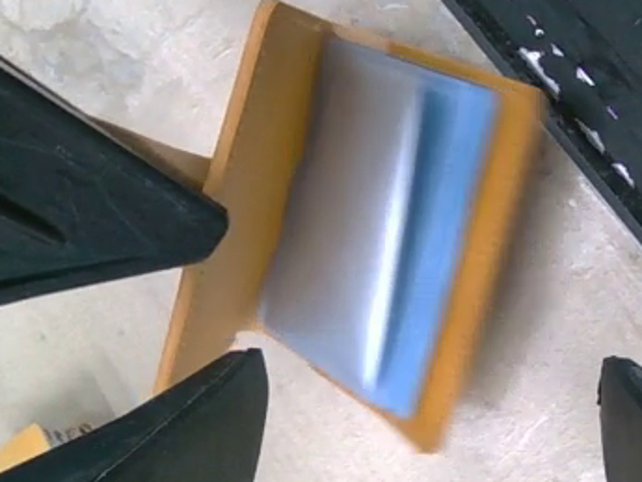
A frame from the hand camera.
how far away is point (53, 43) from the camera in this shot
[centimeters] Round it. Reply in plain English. 32 cm or so.
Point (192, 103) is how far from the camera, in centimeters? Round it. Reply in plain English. The camera is 29 cm from point (192, 103).
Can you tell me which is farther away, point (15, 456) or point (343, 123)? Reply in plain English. It would be point (15, 456).
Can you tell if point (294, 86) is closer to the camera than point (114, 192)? nope
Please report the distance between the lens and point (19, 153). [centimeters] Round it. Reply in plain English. 17 cm from the camera.
